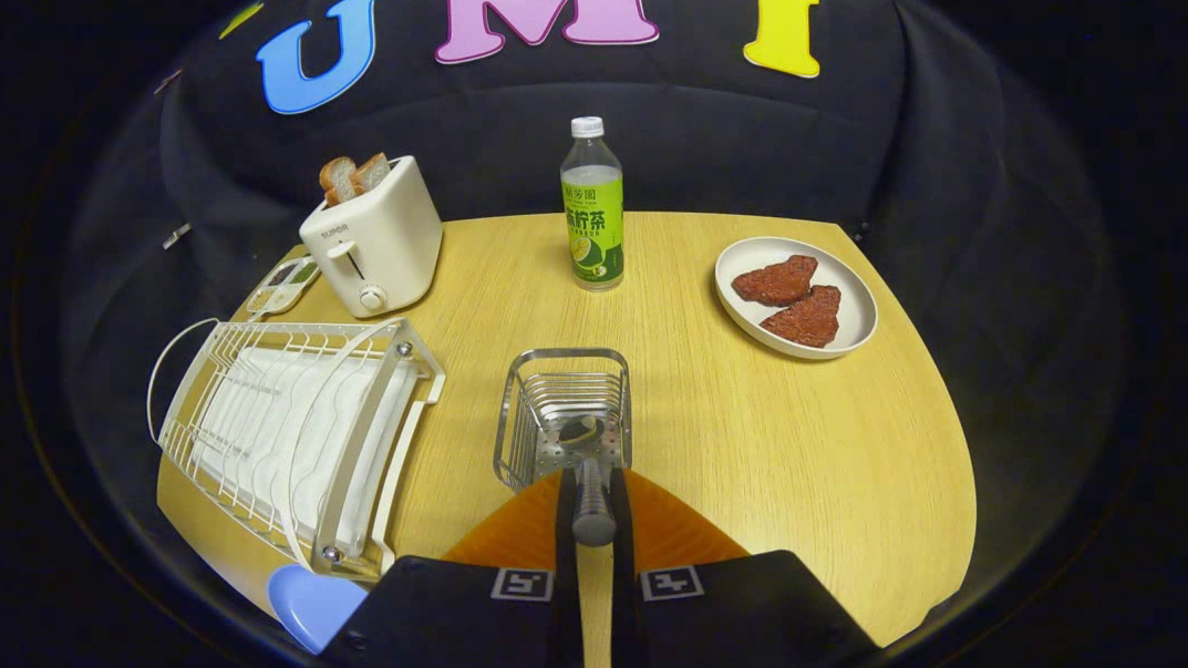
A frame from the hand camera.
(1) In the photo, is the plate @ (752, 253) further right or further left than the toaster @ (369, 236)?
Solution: right
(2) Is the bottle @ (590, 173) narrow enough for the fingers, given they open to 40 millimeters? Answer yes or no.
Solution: no
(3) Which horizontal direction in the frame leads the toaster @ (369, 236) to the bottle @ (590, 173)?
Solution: right
